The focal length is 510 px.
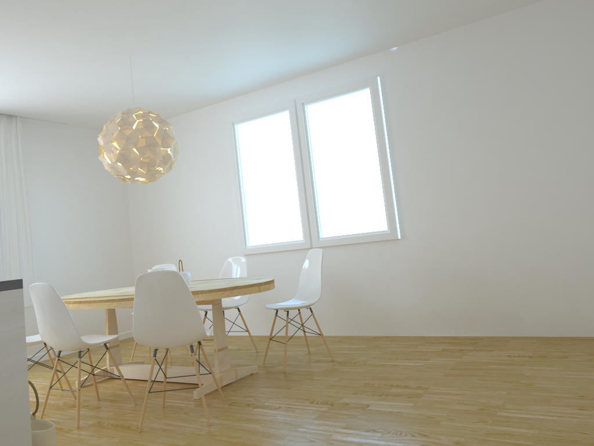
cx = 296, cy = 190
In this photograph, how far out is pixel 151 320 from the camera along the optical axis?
2.98 m

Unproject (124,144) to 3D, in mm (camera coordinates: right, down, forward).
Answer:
(-1328, -356, 3952)

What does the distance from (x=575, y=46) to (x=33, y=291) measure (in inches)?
172

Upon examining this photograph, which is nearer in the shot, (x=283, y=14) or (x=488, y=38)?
(x=283, y=14)

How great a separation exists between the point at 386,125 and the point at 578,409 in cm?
298

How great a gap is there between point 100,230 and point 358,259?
3.41m

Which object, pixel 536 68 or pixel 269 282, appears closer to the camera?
pixel 269 282

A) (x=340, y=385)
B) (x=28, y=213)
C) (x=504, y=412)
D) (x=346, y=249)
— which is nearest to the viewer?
(x=504, y=412)

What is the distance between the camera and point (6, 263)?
5.37 m

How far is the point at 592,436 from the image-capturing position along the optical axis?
222 centimetres

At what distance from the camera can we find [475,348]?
4.02 m

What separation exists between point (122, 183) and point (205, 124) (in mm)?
1581

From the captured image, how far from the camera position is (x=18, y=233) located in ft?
18.2

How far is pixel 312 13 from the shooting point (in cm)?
395

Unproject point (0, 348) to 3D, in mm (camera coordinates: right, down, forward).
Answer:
(-1179, 627, 2044)

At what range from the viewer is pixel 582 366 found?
10.6ft

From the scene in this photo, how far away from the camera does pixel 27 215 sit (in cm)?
564

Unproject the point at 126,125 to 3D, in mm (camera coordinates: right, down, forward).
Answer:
(-1328, -510, 4005)

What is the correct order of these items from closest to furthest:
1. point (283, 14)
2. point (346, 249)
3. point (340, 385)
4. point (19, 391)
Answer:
point (19, 391) → point (340, 385) → point (283, 14) → point (346, 249)

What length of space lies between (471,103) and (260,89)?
7.60ft

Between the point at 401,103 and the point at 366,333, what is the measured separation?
2.23 meters

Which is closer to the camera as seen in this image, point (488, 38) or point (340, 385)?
point (340, 385)

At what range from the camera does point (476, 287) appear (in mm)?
4436
